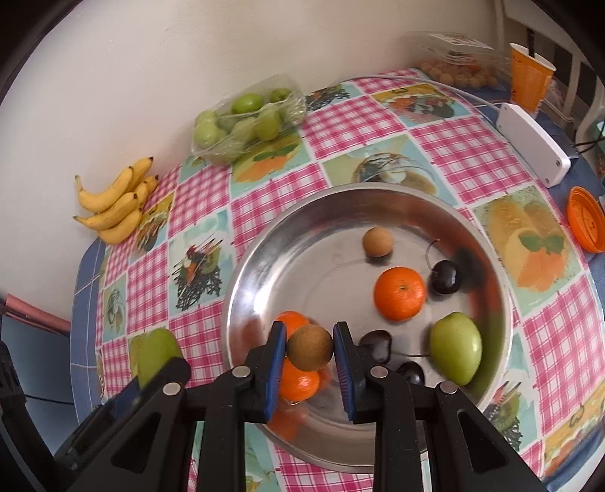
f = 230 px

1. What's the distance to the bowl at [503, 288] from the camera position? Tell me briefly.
Somewhere near 12.5 cm.
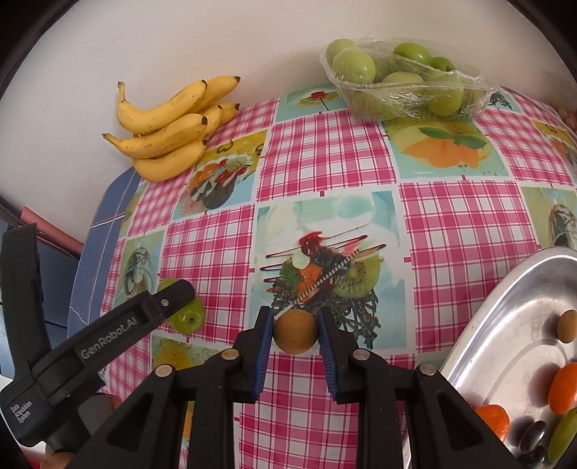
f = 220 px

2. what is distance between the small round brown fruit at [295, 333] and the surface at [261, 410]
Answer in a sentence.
I get 8.1 cm.
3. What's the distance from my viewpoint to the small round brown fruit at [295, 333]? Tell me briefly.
Roughly 11.1 cm.
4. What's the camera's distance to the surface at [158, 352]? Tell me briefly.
Maybe 18.5 cm.
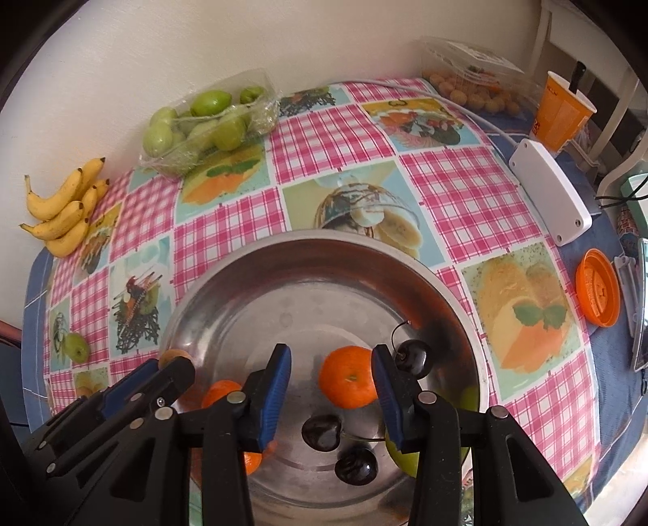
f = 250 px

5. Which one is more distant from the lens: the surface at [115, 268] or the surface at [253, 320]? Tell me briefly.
Farther: the surface at [115, 268]
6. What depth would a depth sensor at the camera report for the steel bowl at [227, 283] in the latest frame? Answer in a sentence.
I'd say 17.8 cm.
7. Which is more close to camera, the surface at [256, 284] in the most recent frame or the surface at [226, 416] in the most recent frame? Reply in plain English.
Should be the surface at [226, 416] in the most recent frame.
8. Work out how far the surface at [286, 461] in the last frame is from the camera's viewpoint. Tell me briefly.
Around 15.3 cm.
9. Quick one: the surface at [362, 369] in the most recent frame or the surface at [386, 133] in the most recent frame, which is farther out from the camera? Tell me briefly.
the surface at [386, 133] in the most recent frame
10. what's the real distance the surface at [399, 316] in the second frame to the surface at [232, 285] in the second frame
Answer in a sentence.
It comes to 13.0 cm.
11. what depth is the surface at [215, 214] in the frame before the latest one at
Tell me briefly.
Close to 21.5 cm.
